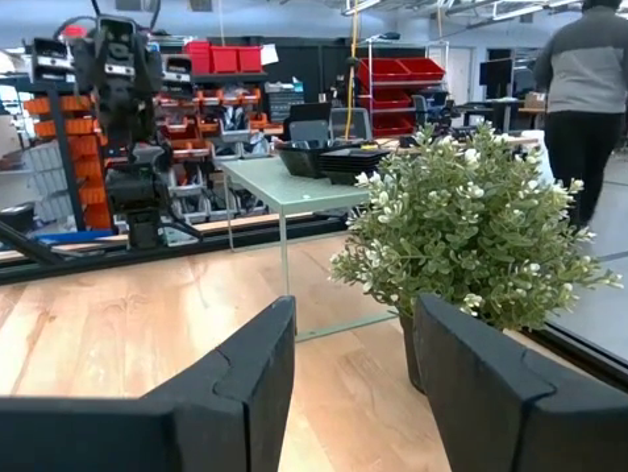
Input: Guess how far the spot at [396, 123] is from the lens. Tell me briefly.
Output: The spot at [396, 123] is at a depth of 138 inches.
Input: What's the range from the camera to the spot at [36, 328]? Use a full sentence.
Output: The distance between the lens and the spot at [36, 328] is 20 inches.
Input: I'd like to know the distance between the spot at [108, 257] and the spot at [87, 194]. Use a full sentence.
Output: The estimated distance from the spot at [87, 194] to the spot at [108, 257] is 80 inches.
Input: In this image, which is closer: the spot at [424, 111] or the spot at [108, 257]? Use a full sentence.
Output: Checking the spot at [424, 111] against the spot at [108, 257], the one with less depth is the spot at [108, 257].
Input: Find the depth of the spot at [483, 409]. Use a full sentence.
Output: The picture puts the spot at [483, 409] at a depth of 3 inches.
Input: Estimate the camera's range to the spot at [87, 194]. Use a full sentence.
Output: The estimated depth of the spot at [87, 194] from the camera is 96 inches.
